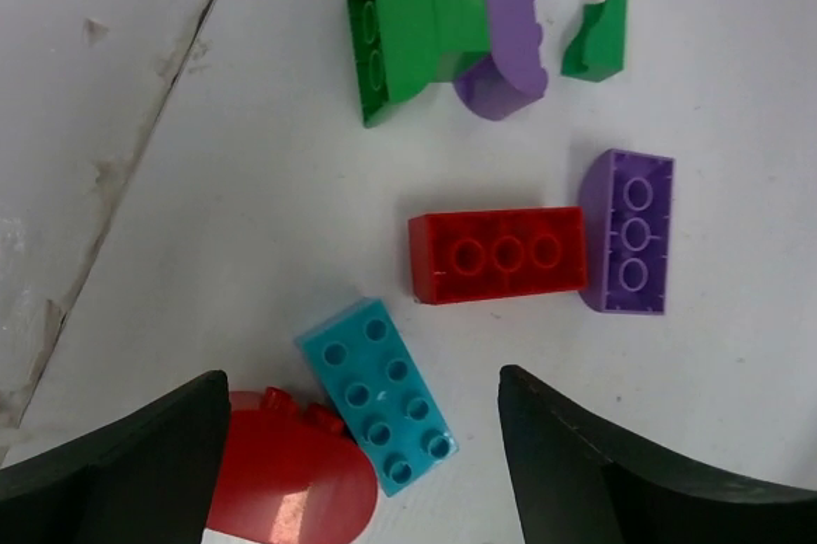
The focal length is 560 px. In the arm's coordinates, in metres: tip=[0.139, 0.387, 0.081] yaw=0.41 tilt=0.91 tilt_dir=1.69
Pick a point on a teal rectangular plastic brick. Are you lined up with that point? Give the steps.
Teal rectangular plastic brick: at (357, 355)
Spot straight below the gripper: (329, 367)
Gap right in the picture: about 0.010 m
Gap up in the picture: about 0.003 m
Picture right, in the arm's axes = (cos(yaw), sin(yaw)) = (cos(0.41), sin(0.41)) = (0.917, 0.399)
Picture up, in the arm's axes = (-sin(yaw), cos(yaw)) = (-0.399, 0.917)
Move = gap right * picture right + gap up * picture up = 0.010 * (0.917, 0.399) + 0.003 * (-0.399, 0.917) = (0.008, 0.007) m
New position = tip + move = (0.139, 0.387) + (0.008, 0.007) = (0.147, 0.394) m
Length of the move = sqrt(0.008^2 + 0.007^2) = 0.011 m
Lined up (within 0.02 m)? 0.011 < 0.02, so yes
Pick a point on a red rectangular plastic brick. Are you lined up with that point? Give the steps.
Red rectangular plastic brick: at (513, 251)
Spot straight below the gripper: (329, 367)
Gap right in the picture: about 0.070 m
Gap up in the picture: about 0.039 m
Picture right, in the arm's axes = (cos(yaw), sin(yaw)) = (cos(0.41), sin(0.41)) = (0.917, 0.399)
Picture up, in the arm's axes = (-sin(yaw), cos(yaw)) = (-0.399, 0.917)
Move = gap right * picture right + gap up * picture up = 0.070 * (0.917, 0.399) + 0.039 * (-0.399, 0.917) = (0.049, 0.064) m
New position = tip + move = (0.139, 0.387) + (0.049, 0.064) = (0.188, 0.451) m
Length of the move = sqrt(0.049^2 + 0.064^2) = 0.081 m
Lined up (within 0.02 m)? 0.081 >= 0.02, so no
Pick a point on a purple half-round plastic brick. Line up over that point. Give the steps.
Purple half-round plastic brick: at (510, 79)
Spot straight below the gripper: (329, 367)
Gap right in the picture: about 0.060 m
Gap up in the picture: about 0.096 m
Picture right, in the arm's axes = (cos(yaw), sin(yaw)) = (cos(0.41), sin(0.41)) = (0.917, 0.399)
Picture up, in the arm's axes = (-sin(yaw), cos(yaw)) = (-0.399, 0.917)
Move = gap right * picture right + gap up * picture up = 0.060 * (0.917, 0.399) + 0.096 * (-0.399, 0.917) = (0.017, 0.112) m
New position = tip + move = (0.139, 0.387) + (0.017, 0.112) = (0.156, 0.499) m
Length of the move = sqrt(0.017^2 + 0.112^2) = 0.113 m
Lined up before moving (within 0.02 m)? 0.113 >= 0.02, so no
